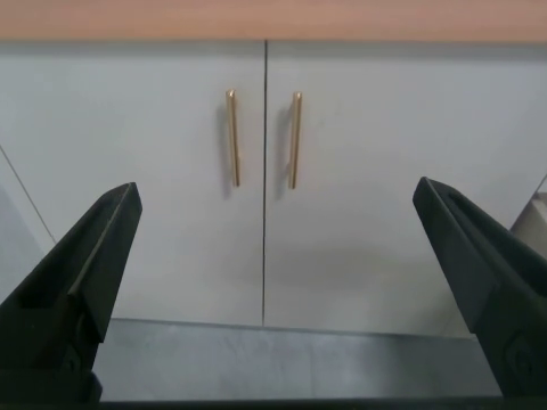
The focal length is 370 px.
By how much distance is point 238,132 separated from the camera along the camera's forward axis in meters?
0.47

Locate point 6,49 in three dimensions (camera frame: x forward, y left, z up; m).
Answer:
(0.400, 0.304, 0.177)

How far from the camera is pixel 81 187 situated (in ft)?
1.76

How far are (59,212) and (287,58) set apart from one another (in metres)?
0.43

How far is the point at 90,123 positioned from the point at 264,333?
63.6 cm

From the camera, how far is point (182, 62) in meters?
0.41

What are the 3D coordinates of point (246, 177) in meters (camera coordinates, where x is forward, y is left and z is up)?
(0.517, 0.038, 0.039)

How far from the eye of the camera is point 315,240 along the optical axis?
1.996 ft

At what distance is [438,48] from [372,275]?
0.40 meters

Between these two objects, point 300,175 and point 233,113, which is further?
point 300,175

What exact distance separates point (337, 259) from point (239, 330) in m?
0.38

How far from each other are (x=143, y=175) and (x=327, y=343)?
1.985 ft

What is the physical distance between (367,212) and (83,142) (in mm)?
414

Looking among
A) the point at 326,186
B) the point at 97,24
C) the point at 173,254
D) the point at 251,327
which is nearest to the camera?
the point at 97,24

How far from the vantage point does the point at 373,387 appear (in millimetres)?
825

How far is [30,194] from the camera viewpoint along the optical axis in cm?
54.5

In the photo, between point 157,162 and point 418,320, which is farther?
point 418,320

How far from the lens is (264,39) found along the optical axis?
0.38 meters

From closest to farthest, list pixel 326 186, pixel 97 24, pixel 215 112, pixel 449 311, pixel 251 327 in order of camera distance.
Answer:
pixel 97 24 < pixel 215 112 < pixel 326 186 < pixel 449 311 < pixel 251 327

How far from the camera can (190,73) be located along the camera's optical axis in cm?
41.5

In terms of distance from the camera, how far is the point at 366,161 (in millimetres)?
498

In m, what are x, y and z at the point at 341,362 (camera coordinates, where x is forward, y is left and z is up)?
(0.854, -0.154, -0.363)

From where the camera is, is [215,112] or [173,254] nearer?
[215,112]
